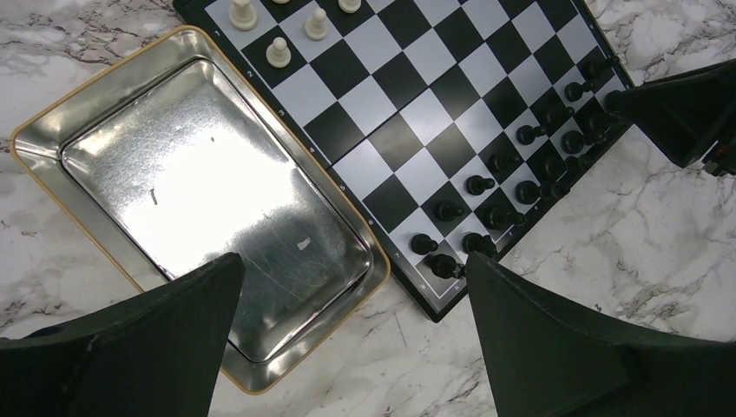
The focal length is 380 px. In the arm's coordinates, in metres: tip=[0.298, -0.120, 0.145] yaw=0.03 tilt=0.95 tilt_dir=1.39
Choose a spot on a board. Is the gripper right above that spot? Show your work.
Board: pixel (404, 97)
Spot straight below the gripper: (310, 247)
Gap right in the picture ≈ 0.065 m
Gap up in the picture ≈ 0.109 m
Picture right, in the arm's axes = (cos(yaw), sin(yaw)) = (cos(0.03), sin(0.03)) = (1.000, 0.030)
Picture up, in the arm's axes = (-sin(yaw), cos(yaw)) = (-0.030, 1.000)
Move = gap right * picture right + gap up * picture up = 0.065 * (1.000, 0.030) + 0.109 * (-0.030, 1.000) = (0.062, 0.111) m
New position = tip + move = (0.298, -0.120) + (0.062, 0.111) = (0.360, -0.009) m
Length of the move = sqrt(0.062^2 + 0.111^2) = 0.127 m
Lined up (within 0.02 m)? 0.127 >= 0.02, so no
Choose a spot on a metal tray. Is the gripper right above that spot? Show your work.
Metal tray: pixel (161, 154)
Spot straight below the gripper: (310, 247)
Gap right in the picture ≈ -0.098 m
Gap up in the picture ≈ 0.062 m
Picture right, in the arm's axes = (cos(yaw), sin(yaw)) = (cos(0.03), sin(0.03)) = (1.000, 0.030)
Picture up, in the arm's axes = (-sin(yaw), cos(yaw)) = (-0.030, 1.000)
Move = gap right * picture right + gap up * picture up = -0.098 * (1.000, 0.030) + 0.062 * (-0.030, 1.000) = (-0.100, 0.059) m
New position = tip + move = (0.298, -0.120) + (-0.100, 0.059) = (0.198, -0.061) m
Length of the move = sqrt((-0.100)^2 + 0.059^2) = 0.116 m
Lined up (within 0.02 m)? 0.116 >= 0.02, so no
